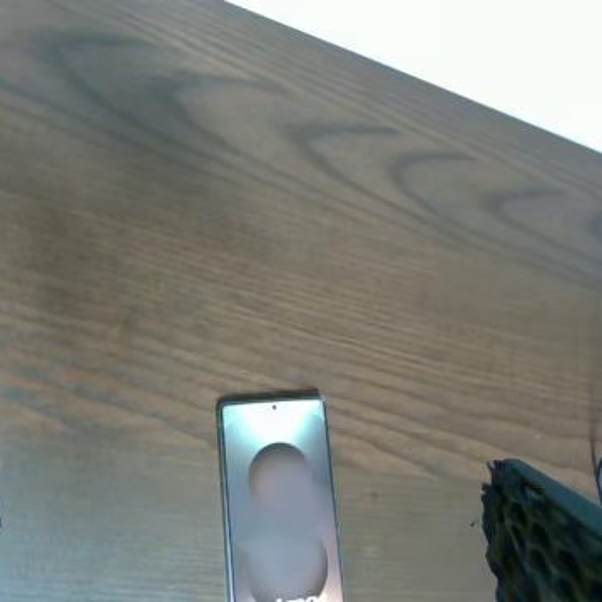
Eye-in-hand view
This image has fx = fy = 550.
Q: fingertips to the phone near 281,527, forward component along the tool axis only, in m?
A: Around 0.178 m
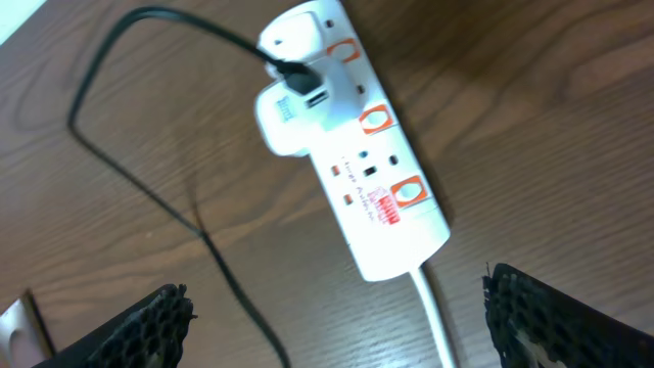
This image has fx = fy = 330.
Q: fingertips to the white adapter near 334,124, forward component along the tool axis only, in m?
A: Around 0.131 m
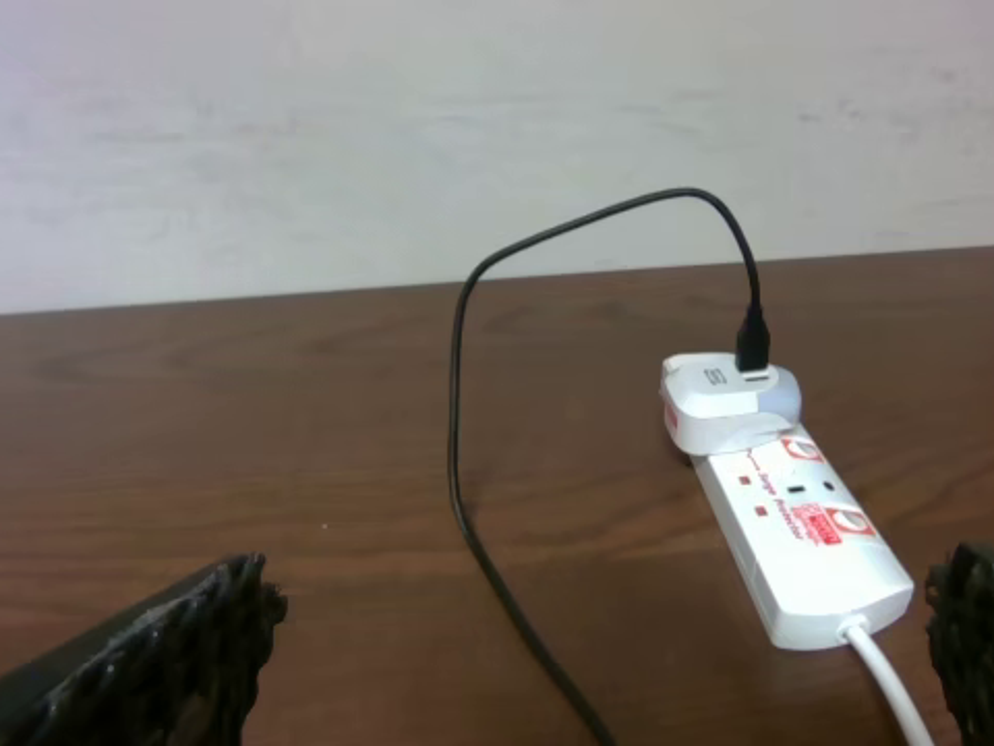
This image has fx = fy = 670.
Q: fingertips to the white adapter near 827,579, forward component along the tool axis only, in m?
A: Around 0.146 m
